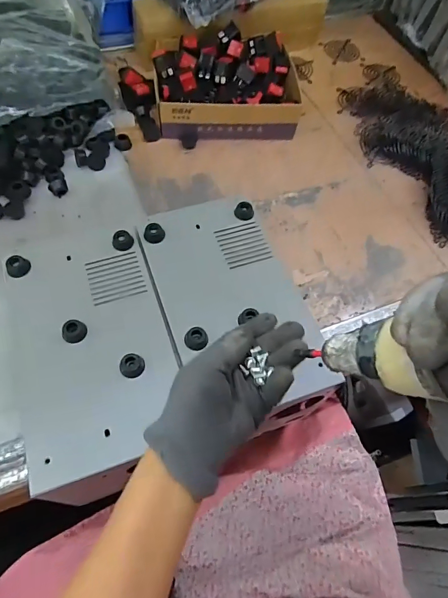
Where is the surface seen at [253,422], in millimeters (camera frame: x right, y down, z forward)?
(24, 99, 315)

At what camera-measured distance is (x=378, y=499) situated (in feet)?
1.688

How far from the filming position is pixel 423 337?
16.1 cm

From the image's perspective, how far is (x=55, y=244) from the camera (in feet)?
1.554

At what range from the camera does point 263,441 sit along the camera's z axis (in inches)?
21.20

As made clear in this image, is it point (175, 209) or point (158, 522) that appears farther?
point (175, 209)

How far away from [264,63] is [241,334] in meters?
0.475

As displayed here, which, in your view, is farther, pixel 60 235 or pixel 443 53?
pixel 443 53

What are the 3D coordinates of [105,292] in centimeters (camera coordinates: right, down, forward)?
(-13.2, -0.8, 43.8)

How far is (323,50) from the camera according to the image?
2.322 ft

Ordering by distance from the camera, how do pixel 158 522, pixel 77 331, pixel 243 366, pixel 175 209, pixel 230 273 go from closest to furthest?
pixel 158 522 → pixel 243 366 → pixel 77 331 → pixel 230 273 → pixel 175 209

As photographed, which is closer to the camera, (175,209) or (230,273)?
(230,273)

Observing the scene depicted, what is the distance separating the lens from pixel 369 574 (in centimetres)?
43.3

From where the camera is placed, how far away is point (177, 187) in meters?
0.541

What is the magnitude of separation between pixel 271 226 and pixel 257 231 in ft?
0.089

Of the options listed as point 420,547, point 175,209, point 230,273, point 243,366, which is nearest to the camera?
point 243,366

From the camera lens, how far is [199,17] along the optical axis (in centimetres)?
57.4

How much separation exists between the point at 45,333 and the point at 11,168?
233 mm

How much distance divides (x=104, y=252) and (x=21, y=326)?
122mm

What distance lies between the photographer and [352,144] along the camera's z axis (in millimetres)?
601

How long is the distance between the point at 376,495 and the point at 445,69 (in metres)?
0.686

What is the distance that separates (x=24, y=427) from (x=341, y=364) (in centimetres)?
30.4

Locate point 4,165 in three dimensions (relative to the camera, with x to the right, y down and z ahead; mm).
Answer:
(-276, -168, 493)
